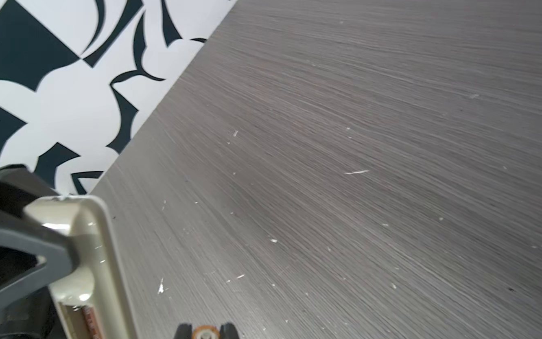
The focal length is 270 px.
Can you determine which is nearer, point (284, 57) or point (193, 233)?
point (193, 233)

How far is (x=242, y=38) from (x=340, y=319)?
0.469m

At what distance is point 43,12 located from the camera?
42.0 cm

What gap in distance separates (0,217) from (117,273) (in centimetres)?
6.6

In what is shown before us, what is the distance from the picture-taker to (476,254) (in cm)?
26.8

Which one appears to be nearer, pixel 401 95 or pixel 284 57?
pixel 401 95

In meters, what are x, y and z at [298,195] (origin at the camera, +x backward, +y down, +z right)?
(-0.348, 0.031, 0.028)

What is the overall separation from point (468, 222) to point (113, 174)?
561 mm

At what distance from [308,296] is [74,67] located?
572 mm

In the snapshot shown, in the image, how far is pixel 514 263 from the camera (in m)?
0.258

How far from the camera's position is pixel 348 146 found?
1.159 ft

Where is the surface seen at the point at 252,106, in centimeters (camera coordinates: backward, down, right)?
(-44.9, -9.4, -3.6)

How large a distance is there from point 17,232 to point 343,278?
273 mm

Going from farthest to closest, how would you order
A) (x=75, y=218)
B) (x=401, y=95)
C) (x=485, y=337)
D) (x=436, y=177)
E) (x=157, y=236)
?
(x=157, y=236), (x=401, y=95), (x=436, y=177), (x=485, y=337), (x=75, y=218)

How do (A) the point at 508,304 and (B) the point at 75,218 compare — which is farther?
(A) the point at 508,304

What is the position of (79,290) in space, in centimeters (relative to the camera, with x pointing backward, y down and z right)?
(-13.0, 6.4, -10.7)

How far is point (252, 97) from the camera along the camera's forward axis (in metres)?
0.456

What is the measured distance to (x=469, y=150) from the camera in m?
0.306

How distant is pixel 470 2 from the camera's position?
1.245ft

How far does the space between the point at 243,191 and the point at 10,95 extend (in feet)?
1.586

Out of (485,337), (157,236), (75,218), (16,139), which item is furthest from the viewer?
(16,139)

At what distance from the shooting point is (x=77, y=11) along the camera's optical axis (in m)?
0.455

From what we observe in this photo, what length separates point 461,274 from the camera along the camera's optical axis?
10.40 inches
